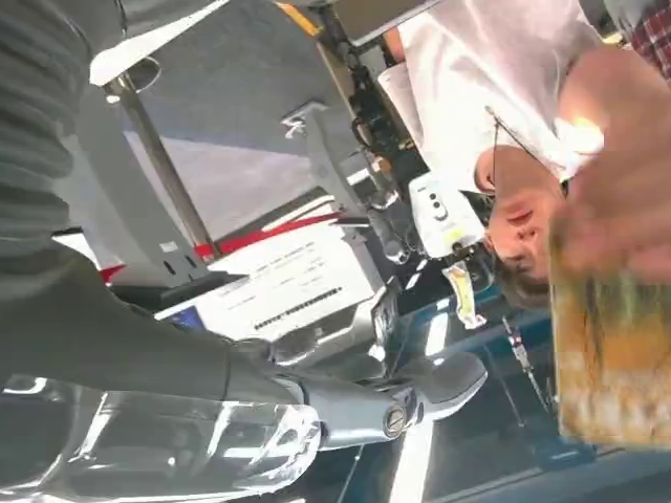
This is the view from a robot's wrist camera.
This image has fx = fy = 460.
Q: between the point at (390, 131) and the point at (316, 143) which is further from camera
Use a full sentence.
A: Of the point at (390, 131) and the point at (316, 143), the one with the larger depth is the point at (316, 143).
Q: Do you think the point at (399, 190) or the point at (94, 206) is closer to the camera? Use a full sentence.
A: Comparing the point at (399, 190) with the point at (94, 206), the nearer to the camera is the point at (94, 206).
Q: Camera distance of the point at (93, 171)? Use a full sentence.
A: The photo places the point at (93, 171) at a depth of 1.32 meters.
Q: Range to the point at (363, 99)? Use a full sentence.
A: From the viewpoint of this photo, the point at (363, 99) is 2.18 meters away.
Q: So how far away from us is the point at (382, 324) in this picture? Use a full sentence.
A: The range from the camera to the point at (382, 324) is 5.53 meters.
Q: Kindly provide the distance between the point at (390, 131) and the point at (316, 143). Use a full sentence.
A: A straight line from the point at (390, 131) to the point at (316, 143) would be 1.80 meters long.
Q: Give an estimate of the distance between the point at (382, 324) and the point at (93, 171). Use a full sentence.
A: The Euclidean distance from the point at (382, 324) to the point at (93, 171) measures 4.53 meters.
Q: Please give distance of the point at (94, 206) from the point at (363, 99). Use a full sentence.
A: The point at (94, 206) and the point at (363, 99) sit about 1.31 meters from each other.
